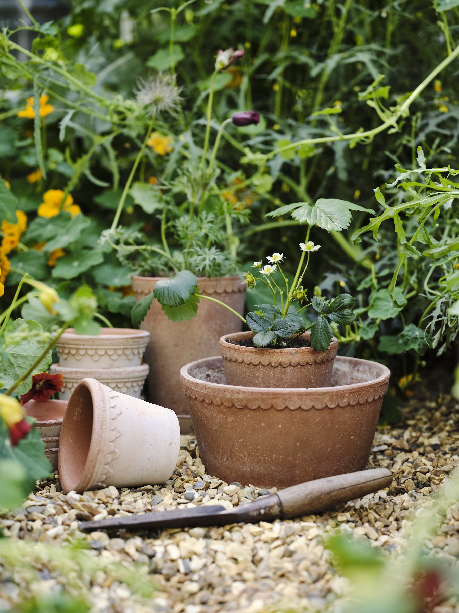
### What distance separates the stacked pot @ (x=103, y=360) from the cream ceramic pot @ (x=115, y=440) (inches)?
8

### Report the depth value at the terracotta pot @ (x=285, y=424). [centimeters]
84

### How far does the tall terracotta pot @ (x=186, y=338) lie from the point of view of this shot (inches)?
42

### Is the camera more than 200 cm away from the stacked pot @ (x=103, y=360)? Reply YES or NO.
NO

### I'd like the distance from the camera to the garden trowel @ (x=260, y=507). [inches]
31

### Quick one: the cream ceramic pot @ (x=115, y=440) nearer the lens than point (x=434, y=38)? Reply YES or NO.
YES

